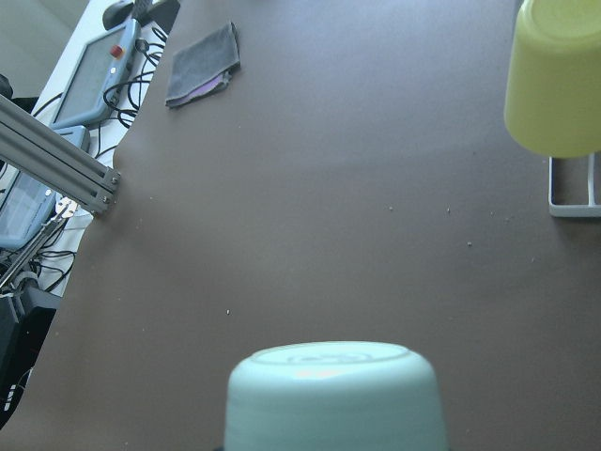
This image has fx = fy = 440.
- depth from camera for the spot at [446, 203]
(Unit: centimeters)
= 38.7
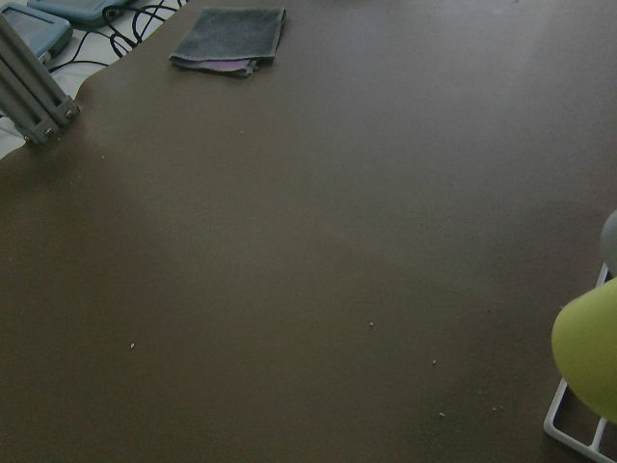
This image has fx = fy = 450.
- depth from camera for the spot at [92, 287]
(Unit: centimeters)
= 40.4
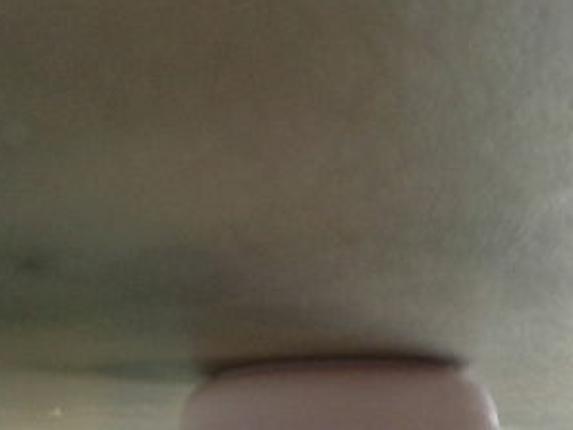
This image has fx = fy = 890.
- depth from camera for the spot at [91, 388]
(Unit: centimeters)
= 18.5
